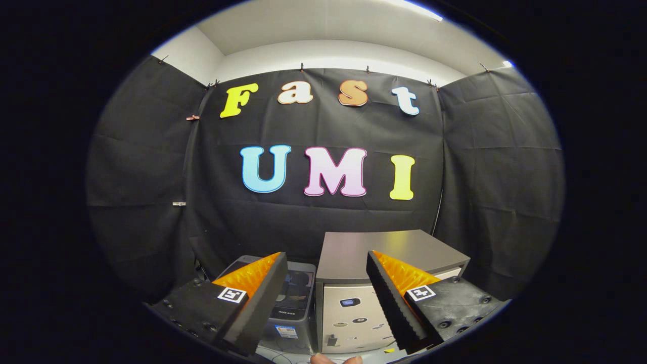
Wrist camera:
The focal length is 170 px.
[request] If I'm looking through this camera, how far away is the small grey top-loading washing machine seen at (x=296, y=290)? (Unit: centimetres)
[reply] Roughly 48.6 centimetres.
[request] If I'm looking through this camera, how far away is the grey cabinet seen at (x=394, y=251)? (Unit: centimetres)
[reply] Roughly 39.7 centimetres.
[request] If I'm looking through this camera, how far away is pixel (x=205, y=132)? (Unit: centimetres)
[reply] Roughly 91.4 centimetres.
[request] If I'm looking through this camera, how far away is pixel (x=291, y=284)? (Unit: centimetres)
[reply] Roughly 52.0 centimetres.
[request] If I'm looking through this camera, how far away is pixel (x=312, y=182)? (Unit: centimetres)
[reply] Roughly 93.7 centimetres.
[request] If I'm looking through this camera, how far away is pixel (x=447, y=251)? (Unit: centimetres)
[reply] Roughly 33.6 centimetres.
